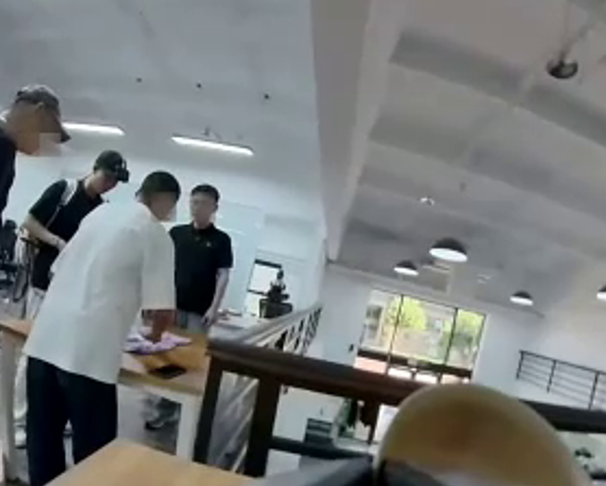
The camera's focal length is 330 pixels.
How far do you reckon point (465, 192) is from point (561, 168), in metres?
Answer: Measured point to point, point (465, 192) and point (561, 168) are 1.73 metres apart.
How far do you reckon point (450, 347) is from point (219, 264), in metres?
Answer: Measured point to point, point (450, 347) and point (219, 264) are 6.50 metres apart.
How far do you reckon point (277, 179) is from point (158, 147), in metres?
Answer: Measured point to point, point (277, 179) and point (158, 147) are 2.27 metres apart.
